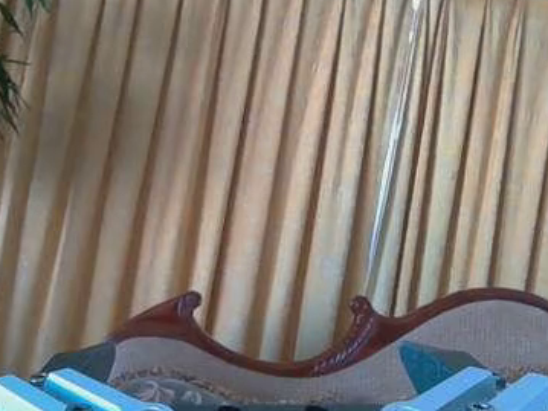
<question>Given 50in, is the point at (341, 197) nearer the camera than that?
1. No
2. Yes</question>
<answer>1. No</answer>
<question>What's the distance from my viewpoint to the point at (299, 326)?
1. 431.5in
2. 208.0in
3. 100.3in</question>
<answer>3. 100.3in</answer>
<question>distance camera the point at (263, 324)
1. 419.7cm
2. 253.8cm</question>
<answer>2. 253.8cm</answer>
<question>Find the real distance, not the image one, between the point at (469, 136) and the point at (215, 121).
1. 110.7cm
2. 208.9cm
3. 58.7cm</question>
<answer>1. 110.7cm</answer>
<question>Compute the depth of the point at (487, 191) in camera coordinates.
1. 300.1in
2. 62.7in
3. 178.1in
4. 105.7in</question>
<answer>4. 105.7in</answer>
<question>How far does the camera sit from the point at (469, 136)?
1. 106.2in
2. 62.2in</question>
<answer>1. 106.2in</answer>
